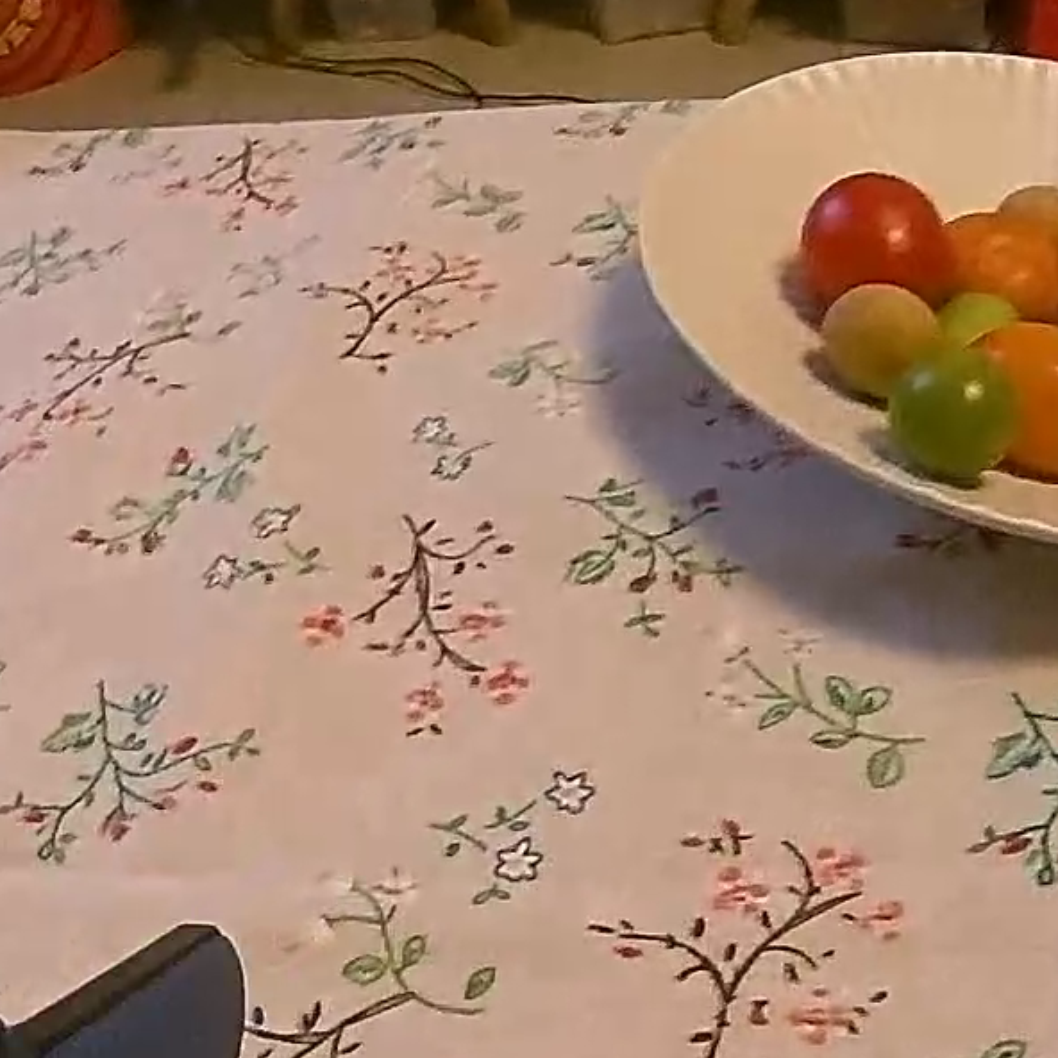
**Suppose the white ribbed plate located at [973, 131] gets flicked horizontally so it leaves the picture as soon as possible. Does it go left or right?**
Right

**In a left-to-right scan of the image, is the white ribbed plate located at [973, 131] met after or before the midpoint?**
After

